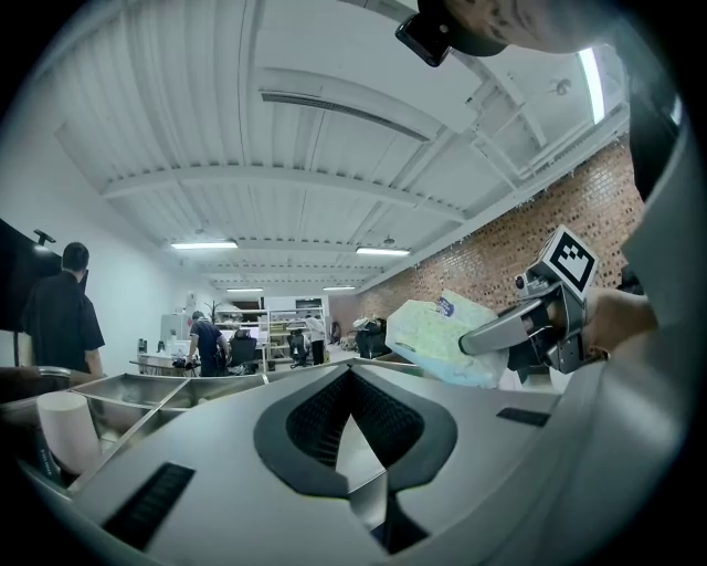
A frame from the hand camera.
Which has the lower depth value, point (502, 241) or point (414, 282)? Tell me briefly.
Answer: I'd say point (502, 241).
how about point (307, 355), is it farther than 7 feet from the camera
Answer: Yep
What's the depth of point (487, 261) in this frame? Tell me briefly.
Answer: Depth: 8.2 feet.
